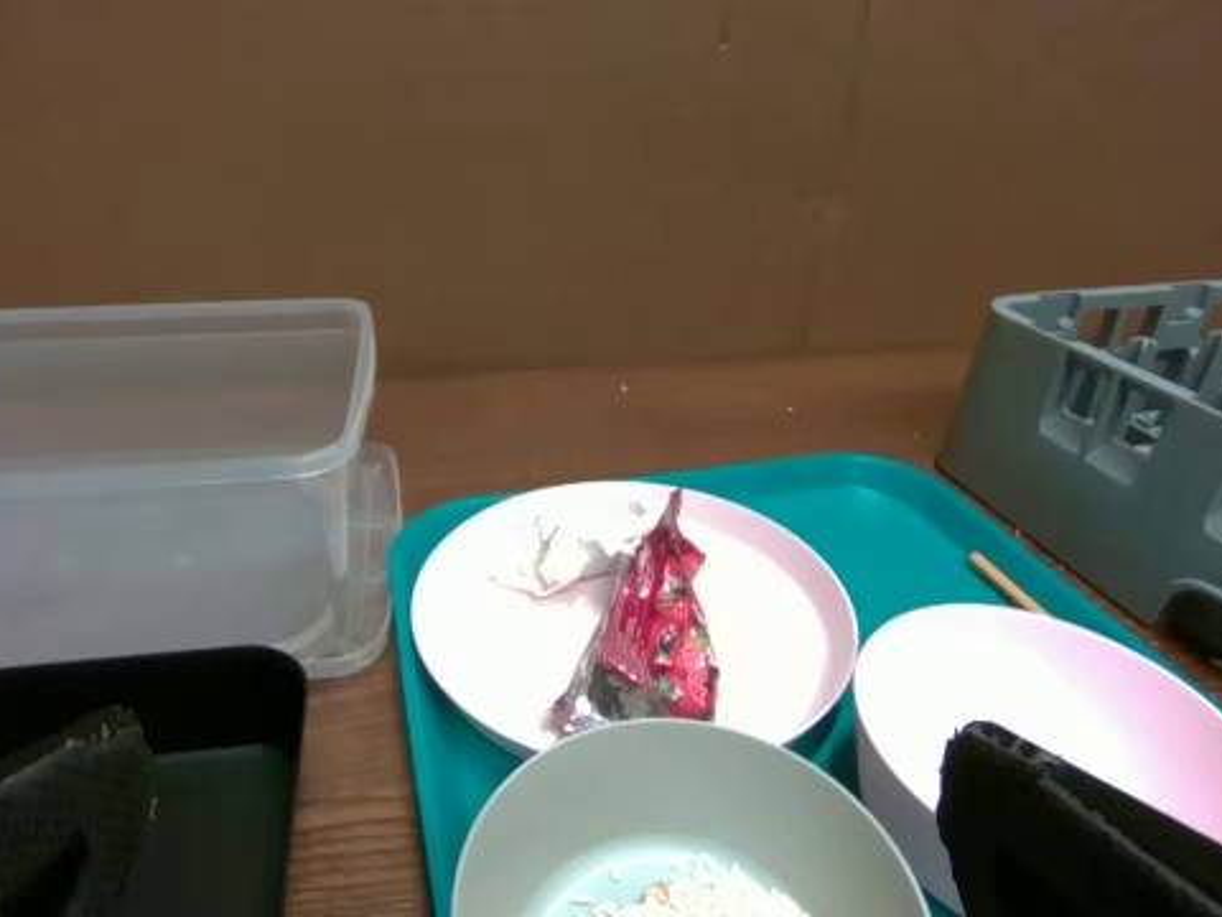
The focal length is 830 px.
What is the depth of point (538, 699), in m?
0.325
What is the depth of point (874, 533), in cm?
43.9
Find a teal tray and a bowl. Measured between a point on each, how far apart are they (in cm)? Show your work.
Teal tray: pixel (894, 531), depth ≈ 44.2 cm
Bowl: pixel (653, 793), depth ≈ 26.5 cm
Offset across the image ≈ 16.7 cm
Depth offset = 44.2 − 26.5 = 17.7 cm
Total distance = √(offset across the image² + depth offset²) = √(16.7² + 17.7²) = 24.3 cm
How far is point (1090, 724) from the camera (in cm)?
29.3
